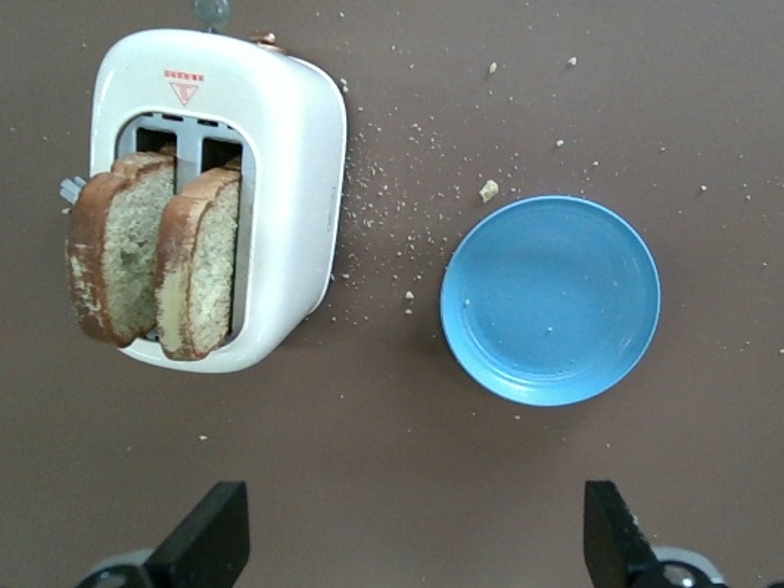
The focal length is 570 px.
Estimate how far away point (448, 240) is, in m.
0.52
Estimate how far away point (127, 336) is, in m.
0.33
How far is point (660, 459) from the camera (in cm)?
57.7
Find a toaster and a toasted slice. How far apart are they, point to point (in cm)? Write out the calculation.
Toaster: pixel (224, 98), depth: about 34.1 cm
Toasted slice: pixel (117, 212), depth: about 30.5 cm
Offset across the image: about 8.5 cm
Depth offset = 34.1 - 30.5 = 3.6 cm
Distance = sqrt(offset across the image^2 + depth offset^2) = sqrt(8.5^2 + 3.6^2) = 9.2 cm
